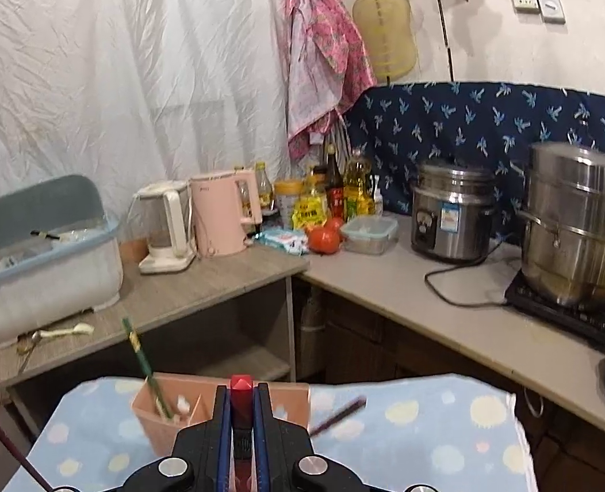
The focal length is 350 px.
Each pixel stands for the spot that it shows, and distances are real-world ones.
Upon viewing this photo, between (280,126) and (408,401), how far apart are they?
104.8 centimetres

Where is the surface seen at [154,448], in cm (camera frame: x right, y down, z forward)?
(-17.0, 23.5, 34.3)

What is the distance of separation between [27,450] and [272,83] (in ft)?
4.464

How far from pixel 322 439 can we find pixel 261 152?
3.332ft

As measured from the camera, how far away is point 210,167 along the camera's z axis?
1.140 meters

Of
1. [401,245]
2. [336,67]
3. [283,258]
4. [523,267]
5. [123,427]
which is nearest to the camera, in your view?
[123,427]

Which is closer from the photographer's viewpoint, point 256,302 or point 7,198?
point 7,198

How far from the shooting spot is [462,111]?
1046 mm

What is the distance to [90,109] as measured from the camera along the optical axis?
80.3 cm

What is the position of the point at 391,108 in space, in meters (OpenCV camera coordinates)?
(0.348, -0.527, 1.264)

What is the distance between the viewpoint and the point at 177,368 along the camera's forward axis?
1.037 meters

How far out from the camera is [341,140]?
1.396 metres

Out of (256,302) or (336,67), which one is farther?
(336,67)

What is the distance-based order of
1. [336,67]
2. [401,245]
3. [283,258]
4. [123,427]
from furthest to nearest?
[336,67] > [401,245] > [283,258] > [123,427]

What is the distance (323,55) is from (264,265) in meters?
0.863

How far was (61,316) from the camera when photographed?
0.646m

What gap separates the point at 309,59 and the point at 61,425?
1.364m

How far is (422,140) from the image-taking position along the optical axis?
121.2 centimetres

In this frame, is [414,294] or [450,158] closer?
[414,294]

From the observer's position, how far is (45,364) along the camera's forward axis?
0.520 metres

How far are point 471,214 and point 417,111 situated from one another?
0.495 m

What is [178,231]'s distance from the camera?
877 mm

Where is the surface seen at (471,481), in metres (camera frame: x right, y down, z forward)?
(0.226, 0.273, 0.338)
